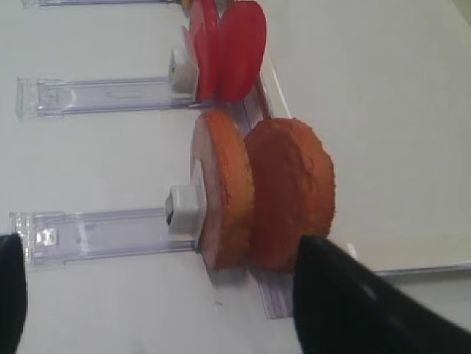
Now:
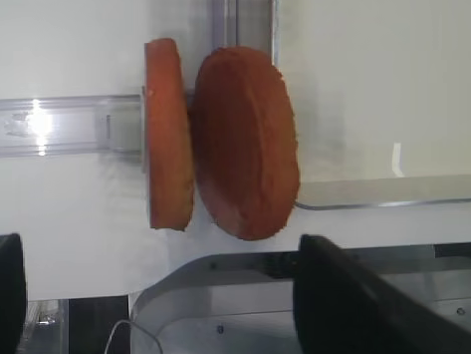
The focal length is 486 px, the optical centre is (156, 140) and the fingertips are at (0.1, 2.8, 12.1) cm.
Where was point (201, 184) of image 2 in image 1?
[251, 245]
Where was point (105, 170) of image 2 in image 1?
[164, 262]
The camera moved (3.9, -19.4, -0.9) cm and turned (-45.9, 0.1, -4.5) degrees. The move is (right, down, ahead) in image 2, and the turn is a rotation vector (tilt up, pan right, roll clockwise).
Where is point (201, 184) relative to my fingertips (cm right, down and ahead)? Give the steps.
In image 1: (251, 245)
Lens distortion: small
Without the rotation = (251, 245) rotated by (45.9, -0.1, 4.5) degrees = (274, -174)
Disparity in y = -174 - 184 = -358 px
Pixels from centre = -174 - 140 = -314 px
Depth = (focal length * move down - pixels from centre * move ahead) / disparity = (486 * (-19.4) - (-314) * (-0.9)) / (-358) = (-9428.4 - 282.6) / (-358) = -9711 / (-358) = 27.1 cm
Right of the camera = (x - centre x) * depth / focal length = (201 - 156) * 27.1 / 486 = 2.5 cm
Down from the camera = (y - centre y) * depth / focal length = (184 - 140) * 27.1 / 486 = 2.5 cm
From the fingertips = (right, down, depth) - fingertips = (2.5, 2.5, 27.1) - (0.1, 2.8, 12.1) = (2.4, -0.3, 15.0) cm
Between the fingers? no
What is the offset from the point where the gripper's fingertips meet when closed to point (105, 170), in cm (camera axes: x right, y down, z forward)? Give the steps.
In image 1: (164, 262)
Lens distortion: small
Without the rotation = (164, 262) rotated by (45.9, -0.1, 4.5) degrees = (171, -161)
Disparity in y = -161 - 170 = -331 px
Pixels from centre = -161 - 140 = -301 px
Depth = (focal length * move down - pixels from centre * move ahead) / disparity = (486 * (-19.4) - (-301) * (-0.9)) / (-331) = (-9428.4 - 270.9) / (-331) = -9699.3 / (-331) = 29.3 cm
Right of the camera = (x - centre x) * depth / focal length = (105 - 156) * 29.3 / 486 = -3.1 cm
Down from the camera = (y - centre y) * depth / focal length = (170 - 140) * 29.3 / 486 = 1.8 cm
From the fingertips = (right, down, depth) - fingertips = (-3.1, 1.8, 29.3) - (0.1, 2.8, 12.1) = (-3.2, -1.0, 17.2) cm
Between the fingers? no
